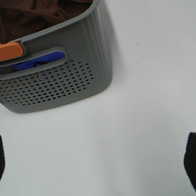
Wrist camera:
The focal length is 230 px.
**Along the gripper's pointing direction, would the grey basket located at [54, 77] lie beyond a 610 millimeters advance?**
no

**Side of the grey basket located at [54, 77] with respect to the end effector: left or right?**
left

